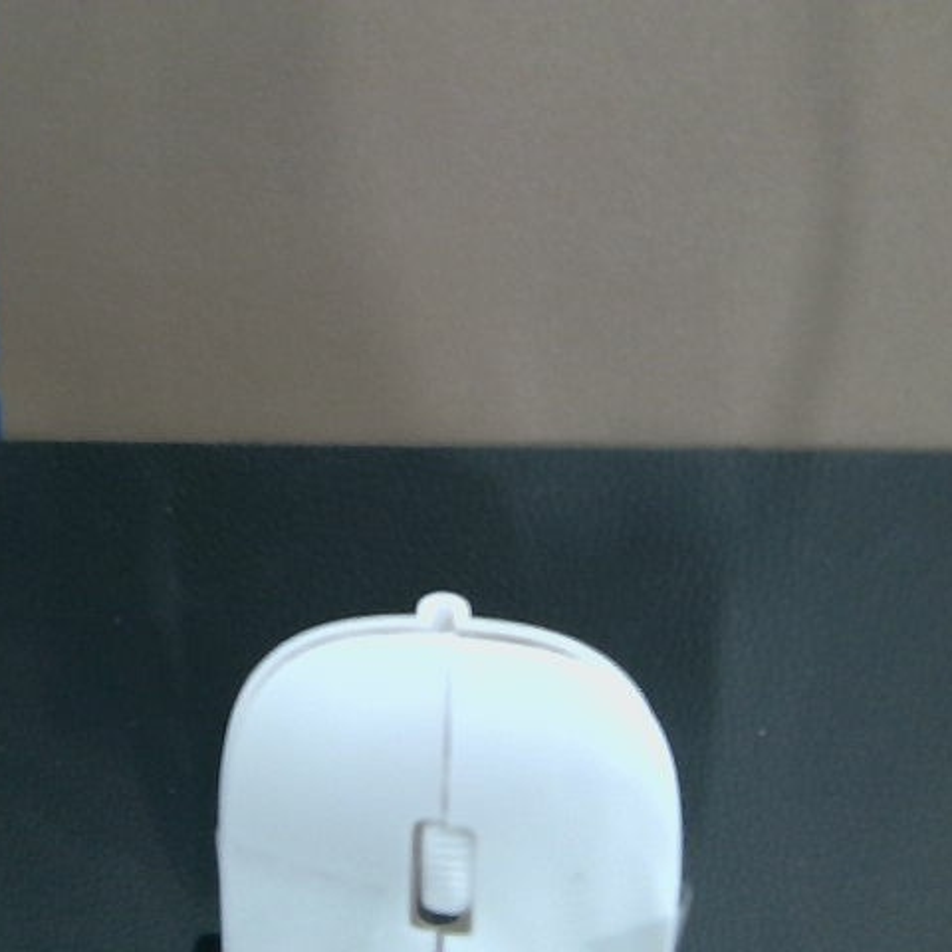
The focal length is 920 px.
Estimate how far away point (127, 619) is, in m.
0.15
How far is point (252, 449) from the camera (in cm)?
14.5
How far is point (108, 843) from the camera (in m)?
0.16
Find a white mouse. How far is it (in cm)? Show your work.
Location: (447, 778)
Opposite edges: (221, 772), (675, 772)
Span in the image = 675 - 221 = 454 px
Actual span ≈ 6.9 cm
Depth = focal length * actual span / span in the image = 920 * 6.9 / 454 = 14.0 cm
